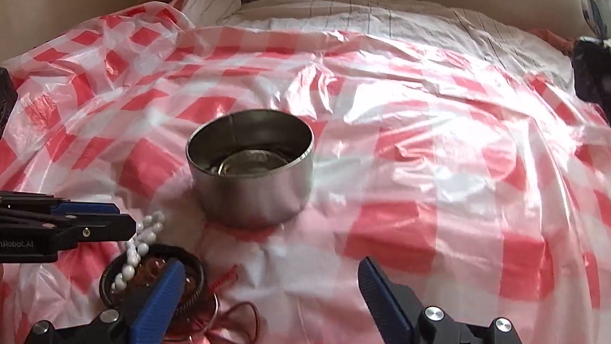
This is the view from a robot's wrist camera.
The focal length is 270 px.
**Question:** How wide should I open the fingers to get around the steel bowl (metres)?
**Answer:** 0.084 metres.

**Question:** How far away from the viewer does the red-and-white checked plastic sheet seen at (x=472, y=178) sit (metres)?
**Answer:** 0.175 metres.

